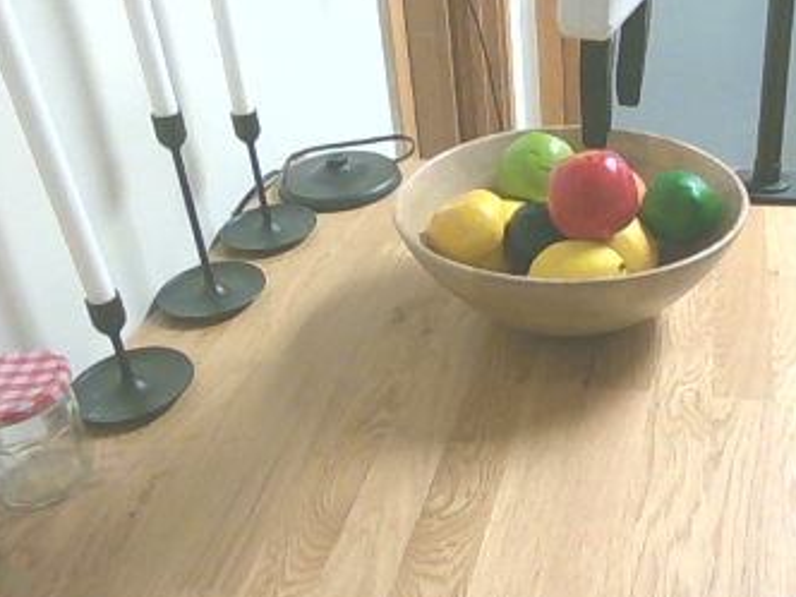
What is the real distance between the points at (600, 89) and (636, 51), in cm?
9.5
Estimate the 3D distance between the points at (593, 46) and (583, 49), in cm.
0.8
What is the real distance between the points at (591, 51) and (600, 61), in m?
0.010
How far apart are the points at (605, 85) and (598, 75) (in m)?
0.009
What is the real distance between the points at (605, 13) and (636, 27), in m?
0.149
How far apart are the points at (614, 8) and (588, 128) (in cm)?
11.0
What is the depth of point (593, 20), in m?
0.614
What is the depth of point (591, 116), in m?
0.703
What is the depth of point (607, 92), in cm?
68.5
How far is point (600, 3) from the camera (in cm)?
60.8
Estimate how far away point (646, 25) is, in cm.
75.4
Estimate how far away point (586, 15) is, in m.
0.614
